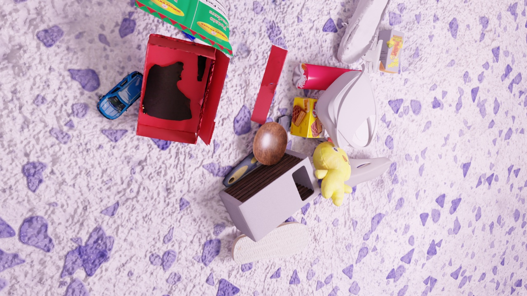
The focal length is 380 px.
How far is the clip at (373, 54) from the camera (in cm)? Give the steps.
Edge pixels: (373, 42), (369, 72)
Physical span across the view ≈ 9.4 cm
Apparent span = √((373 − 369)² + (72 − 42)²) = 30 px
Distance = focal length × physical span / apparent span = 380 × 9.4 / 30 = 119.1 cm
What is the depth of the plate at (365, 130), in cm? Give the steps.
Edge pixels: (373, 115), (358, 146)
Physical span across the view ≈ 11.1 cm
Apparent span = √((373 − 358)² + (146 − 115)²) = 34 px
Distance = focal length × physical span / apparent span = 380 × 11.1 / 34 = 124.1 cm
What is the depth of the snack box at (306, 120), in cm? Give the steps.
Edge pixels: (306, 97), (306, 137)
Physical span across the view ≈ 11.0 cm
Apparent span = 137 − 97 = 40 px
Distance = focal length × physical span / apparent span = 380 × 11.0 / 40 = 104.5 cm
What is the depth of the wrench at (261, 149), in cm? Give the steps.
Edge pixels: (280, 115), (230, 186)
Physical span across the view ≈ 23.0 cm
Apparent span = √((280 − 230)² + (186 − 115)²) = 87 px
Distance = focal length × physical span / apparent span = 380 × 23.0 / 87 = 100.5 cm
